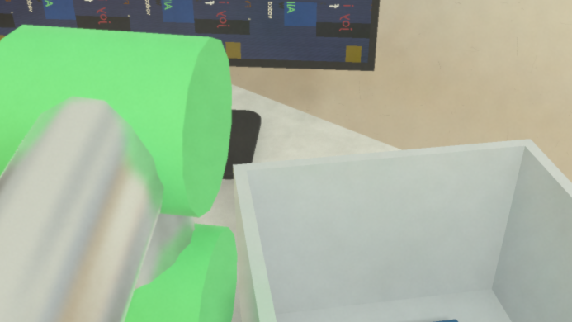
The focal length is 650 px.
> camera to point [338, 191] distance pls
The camera is 55.1 centimetres from point [338, 191].
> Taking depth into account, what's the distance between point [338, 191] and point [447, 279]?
My estimate is 16.3 centimetres.
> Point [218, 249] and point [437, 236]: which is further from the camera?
Point [437, 236].
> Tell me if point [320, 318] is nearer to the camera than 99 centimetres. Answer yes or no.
Yes.
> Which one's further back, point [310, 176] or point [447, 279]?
Point [447, 279] is the more distant one.
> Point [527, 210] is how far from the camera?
Estimated at 56.3 centimetres.
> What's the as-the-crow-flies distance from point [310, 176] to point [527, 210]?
Roughly 19.2 centimetres in a straight line.
